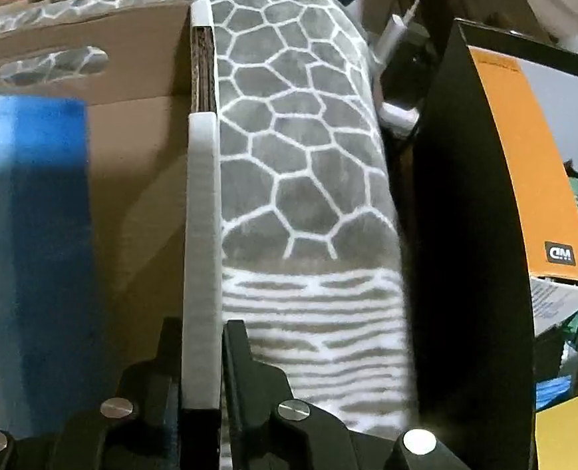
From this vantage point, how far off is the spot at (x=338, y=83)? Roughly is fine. About 23 cm.
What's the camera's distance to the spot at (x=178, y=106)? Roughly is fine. About 21 cm.
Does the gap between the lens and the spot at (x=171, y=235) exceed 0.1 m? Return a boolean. True
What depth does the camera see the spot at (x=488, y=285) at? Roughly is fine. About 15 cm.
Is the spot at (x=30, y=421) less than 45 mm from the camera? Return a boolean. False
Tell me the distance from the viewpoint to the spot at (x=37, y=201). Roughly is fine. About 13 cm.
